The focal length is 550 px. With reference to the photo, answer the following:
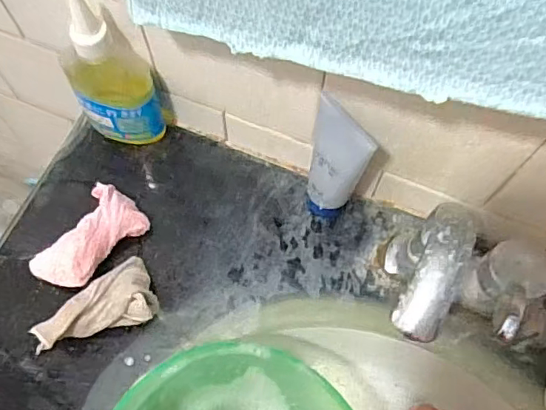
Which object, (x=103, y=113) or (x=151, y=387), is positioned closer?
(x=151, y=387)

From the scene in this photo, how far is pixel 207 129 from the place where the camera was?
21.31 inches

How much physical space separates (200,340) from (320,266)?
12.5cm

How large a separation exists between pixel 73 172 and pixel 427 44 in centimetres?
37.3

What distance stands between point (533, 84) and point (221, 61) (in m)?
0.24

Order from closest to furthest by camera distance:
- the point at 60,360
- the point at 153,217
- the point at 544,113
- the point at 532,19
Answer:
the point at 532,19 < the point at 544,113 < the point at 60,360 < the point at 153,217

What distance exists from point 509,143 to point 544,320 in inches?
7.23

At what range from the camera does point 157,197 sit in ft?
1.71

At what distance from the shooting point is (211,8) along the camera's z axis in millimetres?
327

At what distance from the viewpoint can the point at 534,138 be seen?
0.37m

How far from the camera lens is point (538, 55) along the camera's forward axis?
25.8 centimetres

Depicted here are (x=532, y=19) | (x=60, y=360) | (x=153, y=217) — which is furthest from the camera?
(x=153, y=217)

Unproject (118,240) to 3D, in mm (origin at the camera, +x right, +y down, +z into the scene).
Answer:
(-139, 33, 484)

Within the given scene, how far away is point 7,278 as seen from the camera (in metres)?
0.49

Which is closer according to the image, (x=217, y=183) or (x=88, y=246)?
(x=88, y=246)

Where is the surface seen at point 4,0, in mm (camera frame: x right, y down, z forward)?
(-241, -183, 488)

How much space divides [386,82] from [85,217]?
29.4 centimetres

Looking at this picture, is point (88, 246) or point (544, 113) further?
point (88, 246)

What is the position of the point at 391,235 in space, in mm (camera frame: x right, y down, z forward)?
(107, 29, 505)

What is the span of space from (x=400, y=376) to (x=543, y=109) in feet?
1.23

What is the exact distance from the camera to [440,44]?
0.28 m

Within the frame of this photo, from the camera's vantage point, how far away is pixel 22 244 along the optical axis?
0.50 m

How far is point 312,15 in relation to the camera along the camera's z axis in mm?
297
